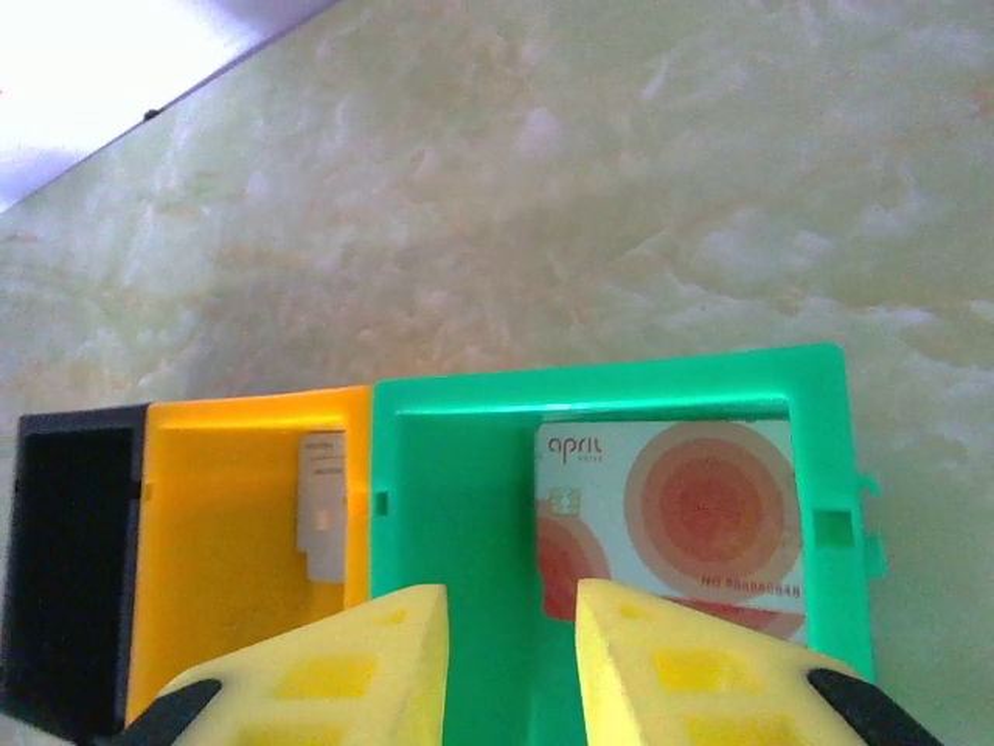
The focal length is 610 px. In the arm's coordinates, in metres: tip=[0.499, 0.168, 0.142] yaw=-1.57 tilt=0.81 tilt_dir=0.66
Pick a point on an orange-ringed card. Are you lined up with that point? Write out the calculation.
Orange-ringed card: at (682, 521)
Where the gripper would land, going straight down: (706, 542)
Offset right in the picture ≈ -0.006 m
Offset up in the picture ≈ 0.007 m
Picture right, in the arm's axes = (cos(yaw), sin(yaw)) = (cos(-1.57), sin(-1.57)) = (0.001, -1.000)
Picture up, in the arm's axes = (-sin(yaw), cos(yaw)) = (1.000, 0.001)
Move = offset right × picture right + offset up × picture up = -0.006 × (0.001, -1.000) + 0.007 × (1.000, 0.001) = (0.007, 0.006) m
New position = tip + move = (0.499, 0.168) + (0.007, 0.006) = (0.506, 0.174) m
Distance to move = √(0.007² + 0.006²) = 0.009 m
Lined up (within 0.02 m)? 0.009 < 0.02, so yes
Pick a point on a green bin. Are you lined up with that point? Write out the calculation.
Green bin: at (606, 389)
Where the gripper would land, going straight down: (706, 542)
Offset right in the picture ≈ -0.002 m
Offset up in the picture ≈ 0.040 m
Picture right, in the arm's axes = (cos(yaw), sin(yaw)) = (cos(-1.57), sin(-1.57)) = (0.001, -1.000)
Picture up, in the arm's axes = (-sin(yaw), cos(yaw)) = (1.000, 0.001)
Move = offset right × picture right + offset up × picture up = -0.002 × (0.001, -1.000) + 0.040 × (1.000, 0.001) = (0.040, 0.002) m
New position = tip + move = (0.499, 0.168) + (0.040, 0.002) = (0.539, 0.170) m
Distance to move = √(0.040² + 0.002²) = 0.040 m
Lined up (within 0.02 m)? 0.040 ≥ 0.02, so no
